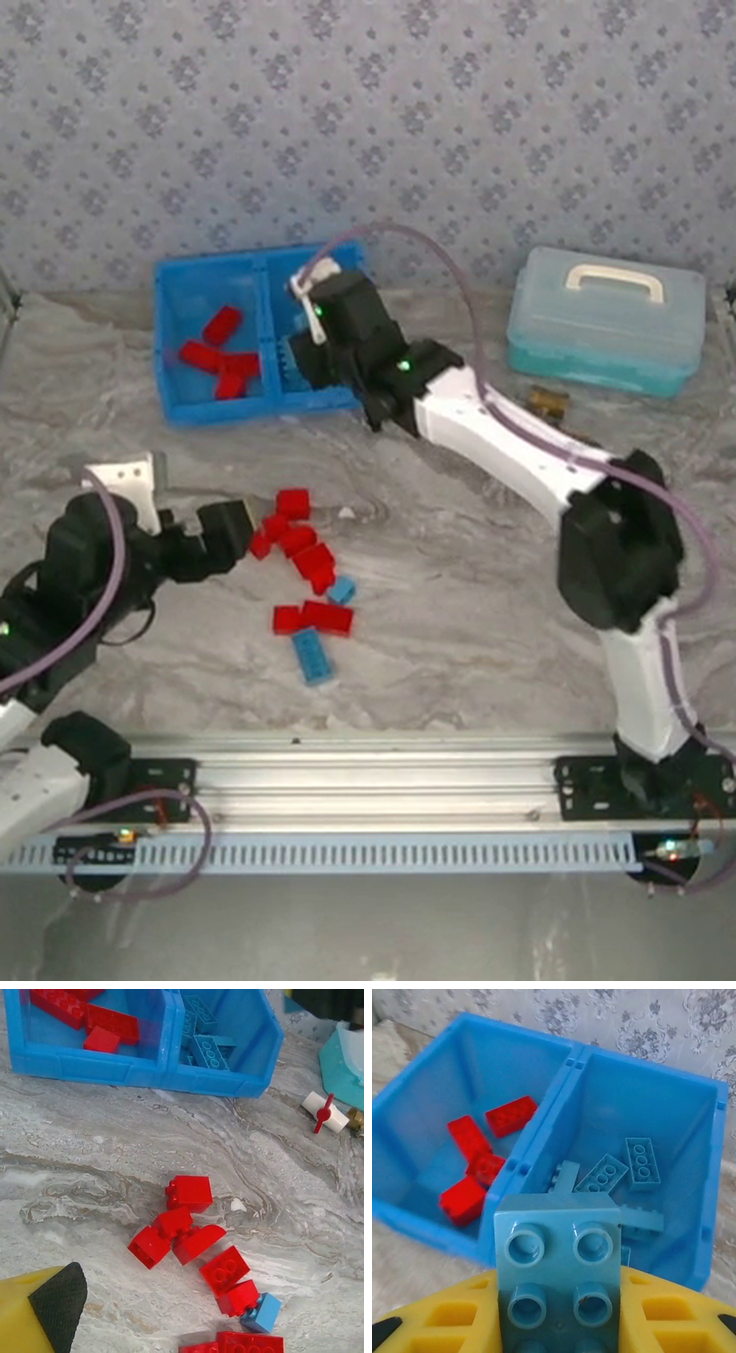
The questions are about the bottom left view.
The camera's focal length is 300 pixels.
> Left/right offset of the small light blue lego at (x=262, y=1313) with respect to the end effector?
3.5 cm right
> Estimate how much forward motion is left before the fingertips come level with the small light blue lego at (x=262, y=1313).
About 13.0 cm
